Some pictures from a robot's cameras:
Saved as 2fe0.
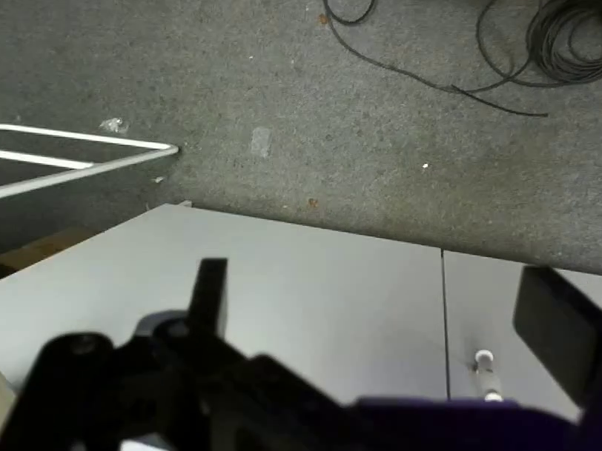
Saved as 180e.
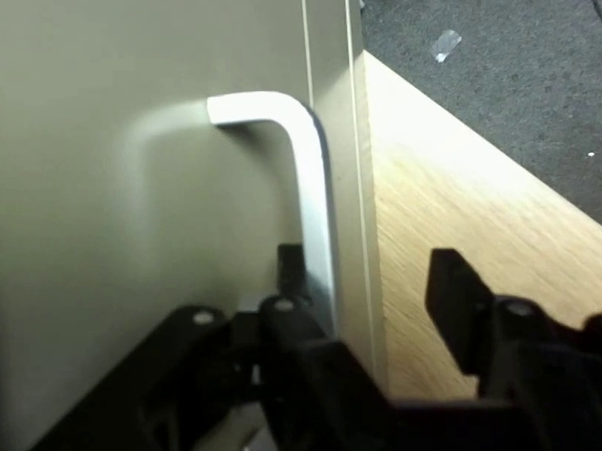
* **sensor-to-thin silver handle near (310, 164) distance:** 16 cm
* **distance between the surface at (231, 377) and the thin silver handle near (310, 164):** 7 cm
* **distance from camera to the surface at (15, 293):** 10 cm
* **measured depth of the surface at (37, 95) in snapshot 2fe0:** 136 cm
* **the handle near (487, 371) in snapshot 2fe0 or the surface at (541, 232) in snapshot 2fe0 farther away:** the surface at (541, 232) in snapshot 2fe0
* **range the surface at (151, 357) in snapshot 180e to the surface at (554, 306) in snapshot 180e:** 31 cm
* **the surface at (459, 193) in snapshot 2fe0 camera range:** 119 cm
